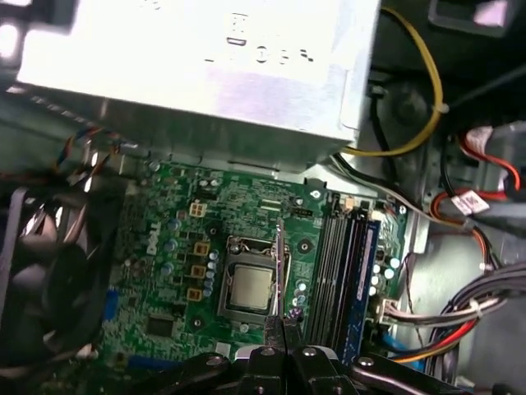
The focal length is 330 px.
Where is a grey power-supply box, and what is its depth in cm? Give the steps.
Pixel: (206, 74)
Edges: (21, 85), (365, 85)
Apparent size = 365 - 21 = 344 px
Physical size: about 13.3 cm
Distance = focal length * physical size / apparent size = 330 * 13.3 / 344 = 12.8 cm
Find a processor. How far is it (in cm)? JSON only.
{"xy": [251, 288], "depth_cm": 25.8}
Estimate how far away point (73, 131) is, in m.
0.188
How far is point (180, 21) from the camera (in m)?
0.122
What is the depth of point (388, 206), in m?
0.261
